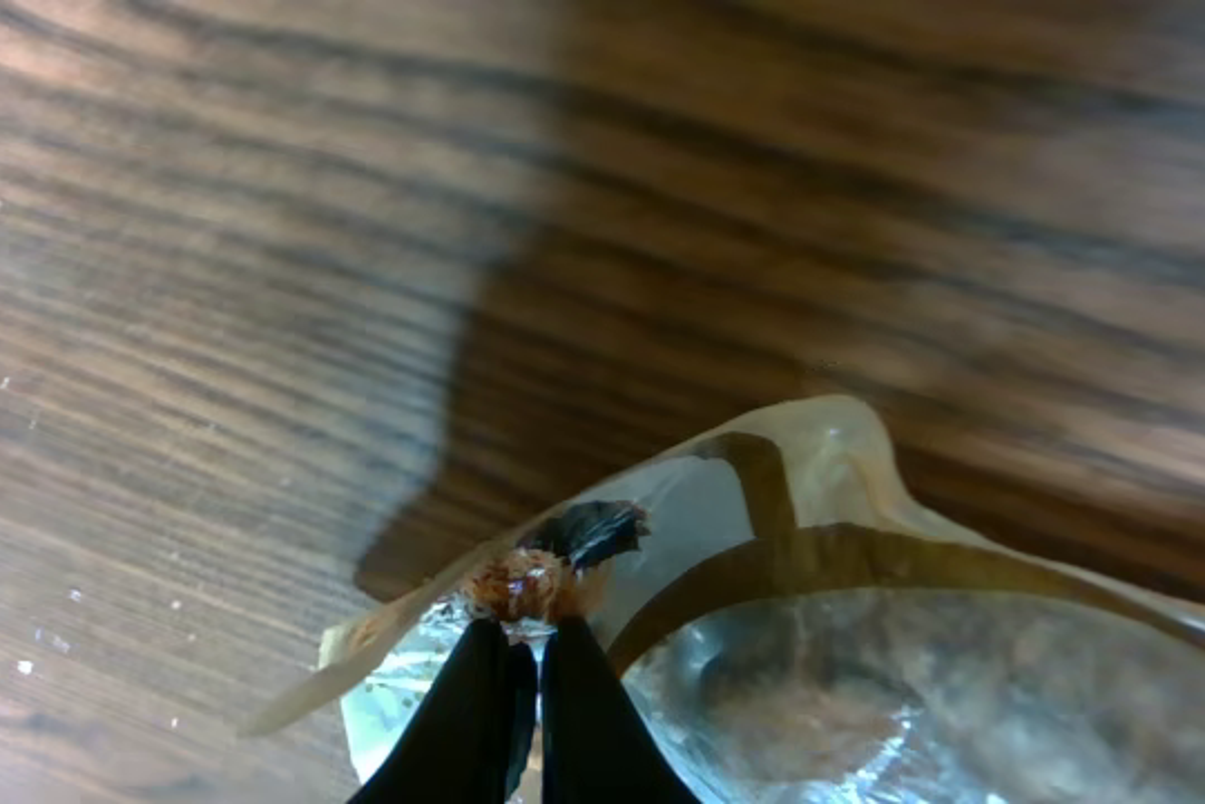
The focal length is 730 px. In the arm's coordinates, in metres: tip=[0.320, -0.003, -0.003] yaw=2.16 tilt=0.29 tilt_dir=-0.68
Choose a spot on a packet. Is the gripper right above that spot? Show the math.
Packet: pixel (862, 657)
Where the gripper would land: (516, 624)
Offset right in the image ≈ 0.041 m
Offset up in the image ≈ 0.013 m (measured parallel to the ground, though from here the point appears below the landing spot)
Image right, in the arm's axes = (cos(yaw), sin(yaw)) = (cos(2.16), sin(2.16)) = (-0.556, 0.831)
Image up, in the arm's axes = (-sin(yaw), cos(yaw)) = (-0.831, -0.556)
Move = offset right · image right + offset up · image up = 0.041 · (-0.556, 0.831) + 0.013 · (-0.831, -0.556) = (-0.034, 0.027) m
New position = tip + move = (0.320, -0.003) + (-0.034, 0.027) = (0.286, 0.024) m
Distance to move = √((-0.034)² + 0.027²) = 0.043 m
Lined up (within 0.02 m)? 0.043 ≥ 0.02, so no
